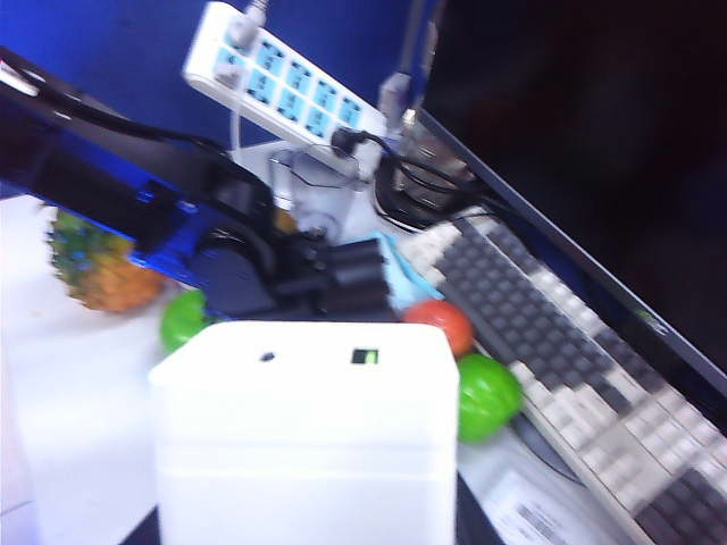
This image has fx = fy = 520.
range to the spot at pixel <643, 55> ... 328mm
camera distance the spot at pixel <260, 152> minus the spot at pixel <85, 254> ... 285mm
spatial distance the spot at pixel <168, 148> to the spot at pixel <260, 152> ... 493mm
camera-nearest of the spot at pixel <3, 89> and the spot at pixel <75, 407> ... the spot at pixel <3, 89>
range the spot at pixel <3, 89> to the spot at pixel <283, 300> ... 166mm
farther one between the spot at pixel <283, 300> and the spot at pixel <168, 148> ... the spot at pixel <283, 300>
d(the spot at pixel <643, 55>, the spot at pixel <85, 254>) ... 460mm
